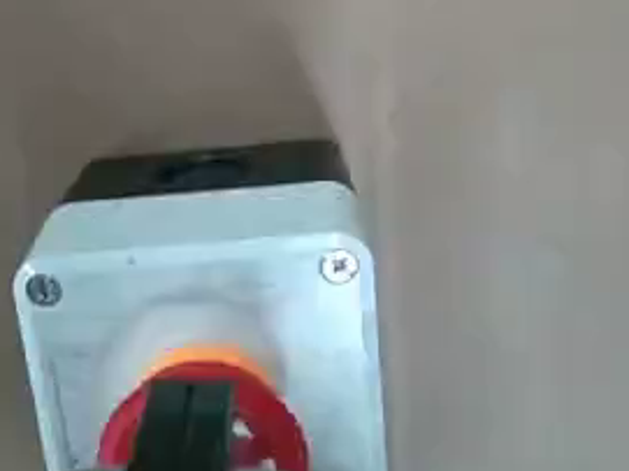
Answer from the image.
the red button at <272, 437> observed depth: 16.7 centimeters
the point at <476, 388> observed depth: 26.6 centimeters
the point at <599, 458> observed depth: 27.7 centimeters
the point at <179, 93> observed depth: 22.8 centimeters
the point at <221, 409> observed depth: 14.2 centimeters
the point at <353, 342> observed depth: 18.2 centimeters
